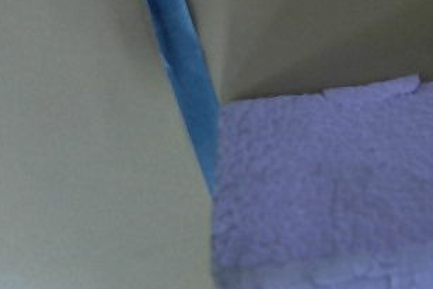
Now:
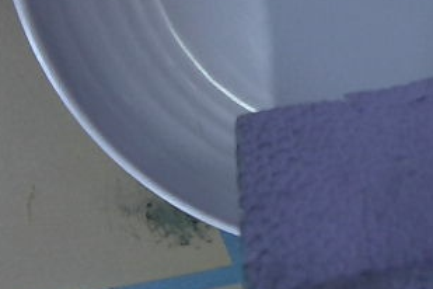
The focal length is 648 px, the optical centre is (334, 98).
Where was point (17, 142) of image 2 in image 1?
out of view
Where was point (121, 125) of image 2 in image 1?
out of view
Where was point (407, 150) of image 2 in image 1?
moved
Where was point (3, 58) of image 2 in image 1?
out of view
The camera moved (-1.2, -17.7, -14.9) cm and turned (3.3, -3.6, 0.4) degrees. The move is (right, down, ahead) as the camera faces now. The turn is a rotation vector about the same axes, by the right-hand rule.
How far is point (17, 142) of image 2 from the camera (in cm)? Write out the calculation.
Same point in image 1: out of view, so can't triangulate
Estimated depth ~ 22.1 cm
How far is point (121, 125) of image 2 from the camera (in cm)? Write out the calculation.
Same point in image 1: out of view, so can't triangulate
Estimated depth ~ 20.2 cm
